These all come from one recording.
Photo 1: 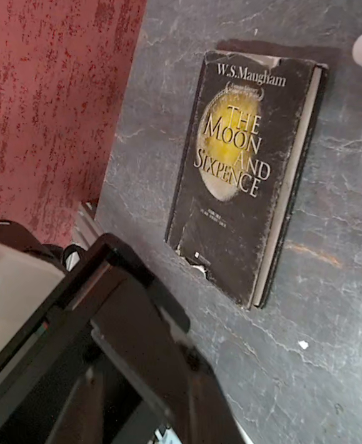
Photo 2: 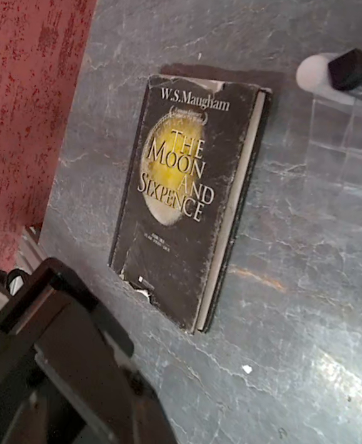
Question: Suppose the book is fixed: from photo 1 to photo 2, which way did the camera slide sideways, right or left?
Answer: Right.

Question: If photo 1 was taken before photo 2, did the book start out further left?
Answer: No.

